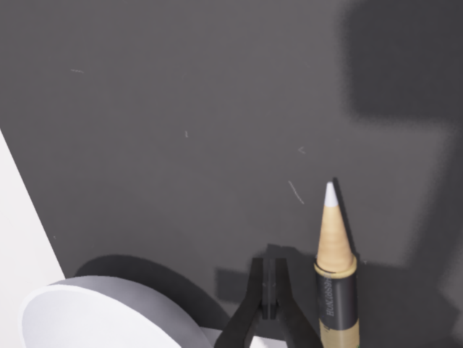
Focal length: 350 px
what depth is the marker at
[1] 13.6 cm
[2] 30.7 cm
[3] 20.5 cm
[1]
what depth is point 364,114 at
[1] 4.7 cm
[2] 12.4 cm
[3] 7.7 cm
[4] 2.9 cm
[2]
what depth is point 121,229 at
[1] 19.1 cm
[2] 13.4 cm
[1]
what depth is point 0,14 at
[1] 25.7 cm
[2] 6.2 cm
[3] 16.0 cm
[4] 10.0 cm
[3]
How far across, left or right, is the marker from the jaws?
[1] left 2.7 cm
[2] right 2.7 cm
[2]
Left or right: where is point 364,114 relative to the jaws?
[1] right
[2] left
[1]
